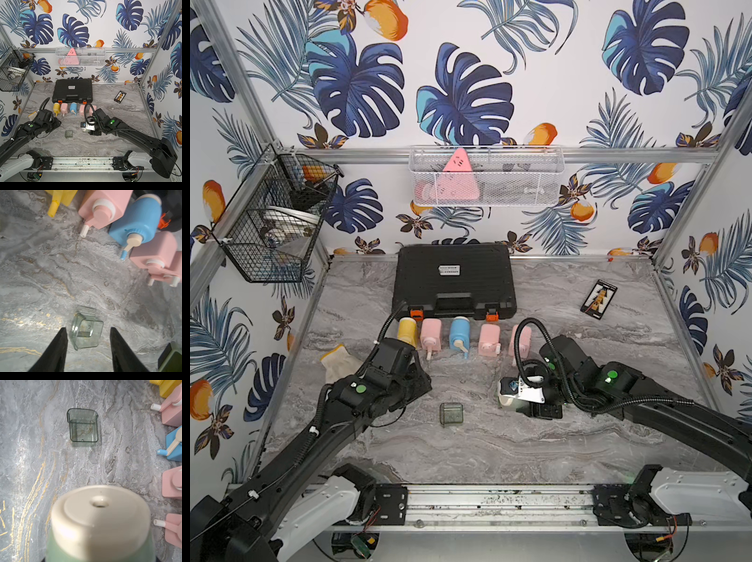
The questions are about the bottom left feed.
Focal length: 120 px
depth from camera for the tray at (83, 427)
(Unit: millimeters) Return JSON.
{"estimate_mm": 238}

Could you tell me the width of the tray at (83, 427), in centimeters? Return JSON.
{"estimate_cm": 5.6}

